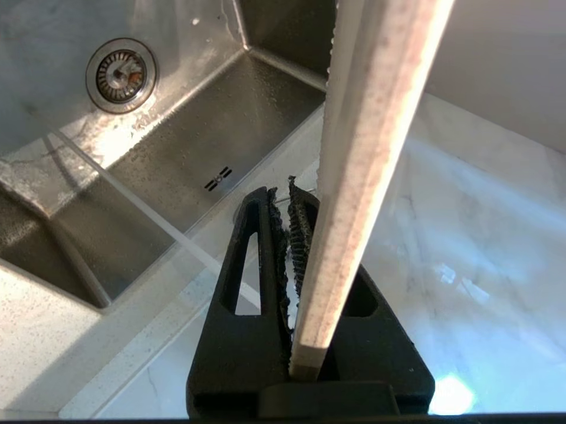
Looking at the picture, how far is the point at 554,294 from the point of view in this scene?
1.997 ft

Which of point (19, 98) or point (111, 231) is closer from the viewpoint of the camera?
point (19, 98)

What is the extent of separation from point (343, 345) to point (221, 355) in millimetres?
25

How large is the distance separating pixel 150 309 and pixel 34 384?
0.588 ft

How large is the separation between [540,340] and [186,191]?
22.44 inches

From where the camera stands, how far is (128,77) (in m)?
0.572

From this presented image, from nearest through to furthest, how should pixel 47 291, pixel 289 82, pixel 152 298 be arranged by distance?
pixel 47 291 → pixel 152 298 → pixel 289 82

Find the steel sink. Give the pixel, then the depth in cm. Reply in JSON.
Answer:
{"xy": [223, 117], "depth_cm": 65.7}

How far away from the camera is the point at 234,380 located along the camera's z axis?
71mm

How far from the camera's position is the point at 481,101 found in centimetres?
75.8

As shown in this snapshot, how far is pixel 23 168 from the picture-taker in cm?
51.9

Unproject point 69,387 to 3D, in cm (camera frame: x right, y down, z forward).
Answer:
(-31.2, 25.7, 52.0)

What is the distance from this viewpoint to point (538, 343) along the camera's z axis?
1.886ft

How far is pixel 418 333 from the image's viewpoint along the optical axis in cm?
58.4

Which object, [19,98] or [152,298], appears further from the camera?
[152,298]

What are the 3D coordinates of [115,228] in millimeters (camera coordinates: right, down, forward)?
(-263, 27, 569)

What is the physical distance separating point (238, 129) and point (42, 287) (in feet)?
1.264

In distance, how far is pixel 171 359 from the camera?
1.855 ft
